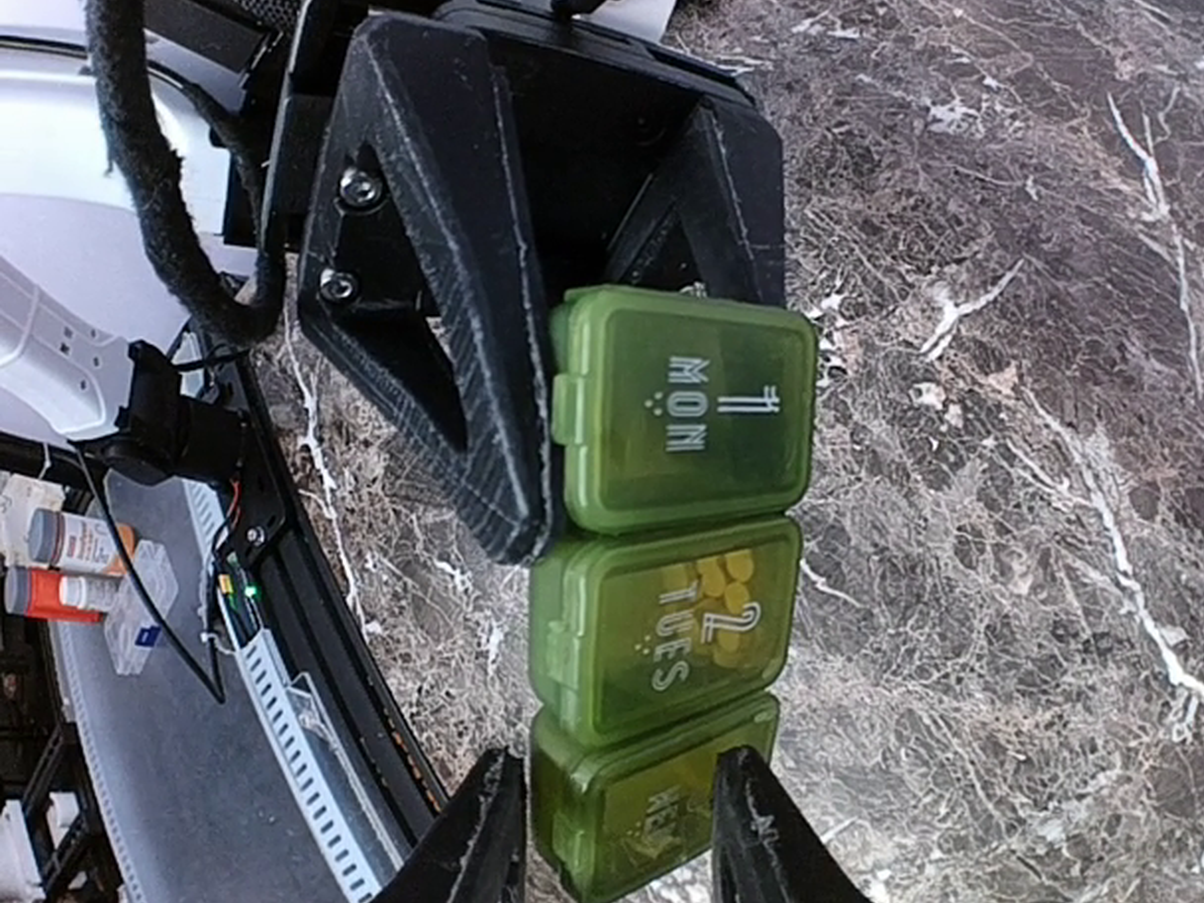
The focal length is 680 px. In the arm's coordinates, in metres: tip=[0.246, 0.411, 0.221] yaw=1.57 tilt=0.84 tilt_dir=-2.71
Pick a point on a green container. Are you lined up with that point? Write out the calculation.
Green container: at (622, 816)
Where the gripper would land, going straight down: (617, 777)
Gap right in the picture ≈ 0.004 m
Gap up in the picture ≈ -0.004 m
Picture right, in the arm's axes = (cos(yaw), sin(yaw)) = (cos(1.57), sin(1.57)) = (0.001, 1.000)
Picture up, in the arm's axes = (-sin(yaw), cos(yaw)) = (-1.000, 0.001)
Move = gap right · picture right + gap up · picture up = 0.004 · (0.001, 1.000) + (-0.004) · (-1.000, 0.001) = (0.004, 0.004) m
Goal = tip + move = (0.246, 0.411) + (0.004, 0.004) = (0.250, 0.415) m
Length of the move = √(0.004² + 0.004²) = 0.006 m
Lined up (within 0.02 m)? 0.006 < 0.02, so yes
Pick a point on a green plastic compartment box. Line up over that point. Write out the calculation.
Green plastic compartment box: at (684, 393)
Where the gripper would land, going straight down: (617, 777)
Gap right in the picture ≈ 0.019 m
Gap up in the picture ≈ 0.051 m
Picture right, in the arm's axes = (cos(yaw), sin(yaw)) = (cos(1.57), sin(1.57)) = (0.001, 1.000)
Picture up, in the arm's axes = (-sin(yaw), cos(yaw)) = (-1.000, 0.001)
Move = gap right · picture right + gap up · picture up = 0.019 · (0.001, 1.000) + 0.051 · (-1.000, 0.001) = (-0.051, 0.019) m
Goal = tip + move = (0.246, 0.411) + (-0.051, 0.019) = (0.195, 0.430) m
Length of the move = √((-0.051)² + 0.019²) = 0.054 m
Lined up before moving (within 0.02 m)? 0.054 ≥ 0.02, so no
